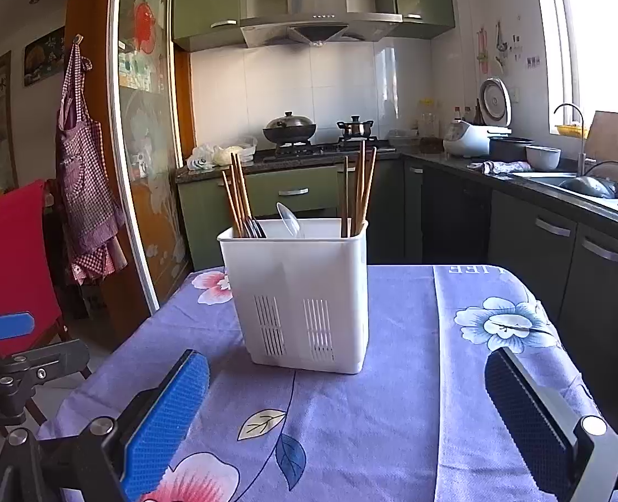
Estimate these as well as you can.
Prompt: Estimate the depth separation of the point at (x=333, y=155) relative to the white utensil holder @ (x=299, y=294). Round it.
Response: 1.5 m

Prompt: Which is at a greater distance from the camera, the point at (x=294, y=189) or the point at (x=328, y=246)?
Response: the point at (x=294, y=189)

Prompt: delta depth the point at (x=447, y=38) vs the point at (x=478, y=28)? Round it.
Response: 0.3 m

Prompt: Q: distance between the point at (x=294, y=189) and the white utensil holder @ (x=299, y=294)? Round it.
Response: 1.5 m

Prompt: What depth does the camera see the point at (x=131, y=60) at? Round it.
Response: 1.2 m

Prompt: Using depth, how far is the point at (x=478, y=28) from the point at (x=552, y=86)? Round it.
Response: 0.7 m

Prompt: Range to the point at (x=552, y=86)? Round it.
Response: 1.2 m

